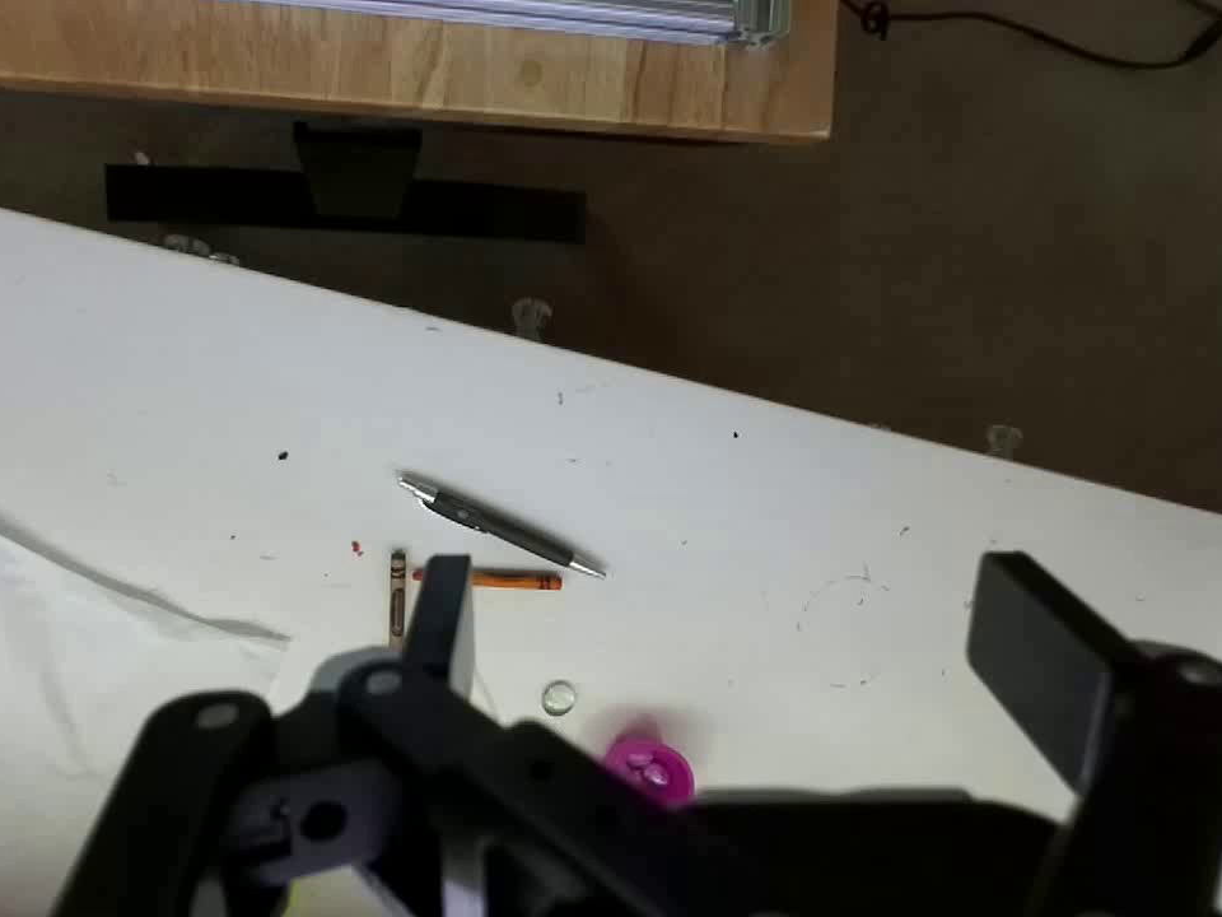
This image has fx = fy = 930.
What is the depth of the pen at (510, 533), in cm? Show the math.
True span ≈ 13.6 cm
Edges: (398, 481), (601, 576)
Apparent span = √((601 − 398)² + (576 − 481)²) = 224 px
Distance = focal length × true span ÷ apparent span = 930 × 13.6 ÷ 224 = 56.5 cm
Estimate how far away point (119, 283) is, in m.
0.50
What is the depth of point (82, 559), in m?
0.51
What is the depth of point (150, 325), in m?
0.51
